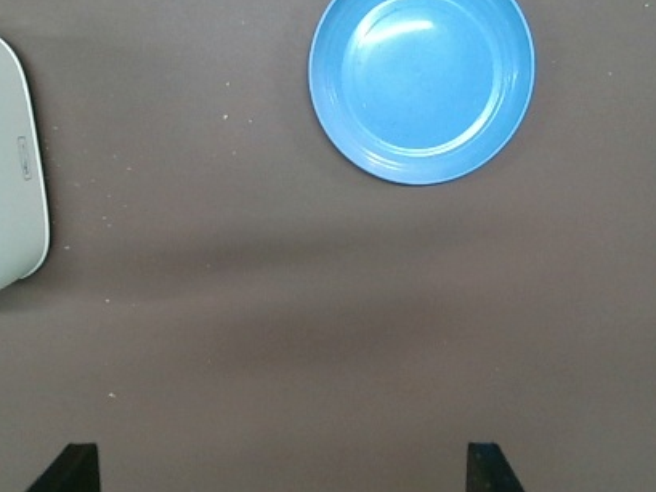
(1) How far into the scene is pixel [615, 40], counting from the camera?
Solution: It's about 561 mm away.
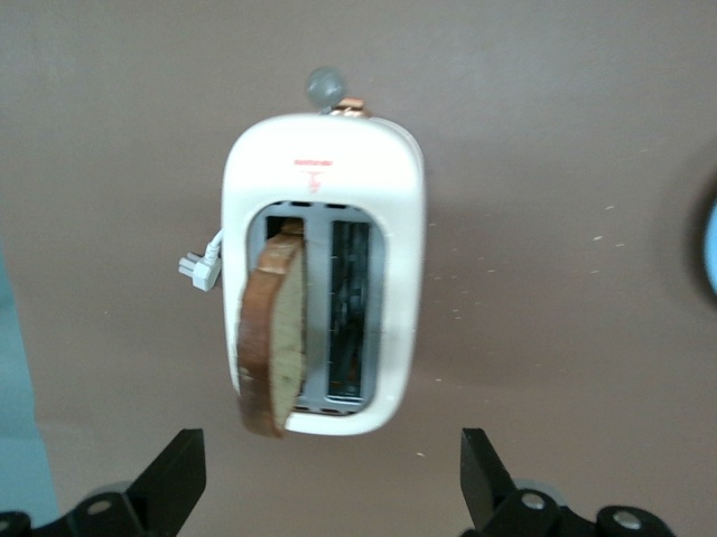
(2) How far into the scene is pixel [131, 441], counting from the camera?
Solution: It's about 540 mm away.
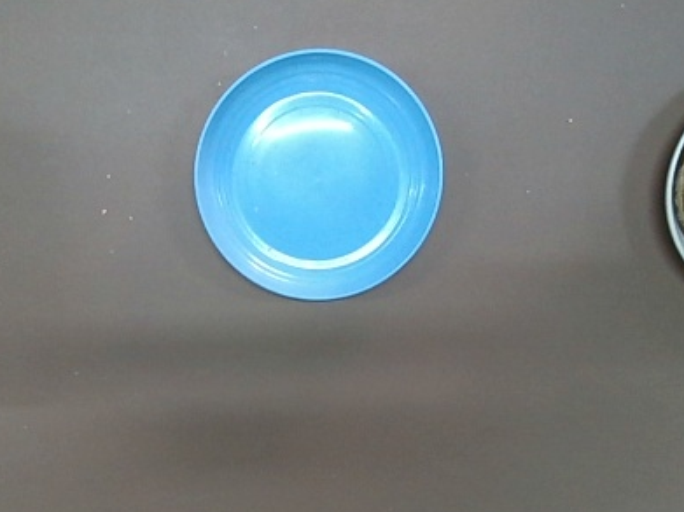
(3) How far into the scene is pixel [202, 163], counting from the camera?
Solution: It's about 543 mm away.
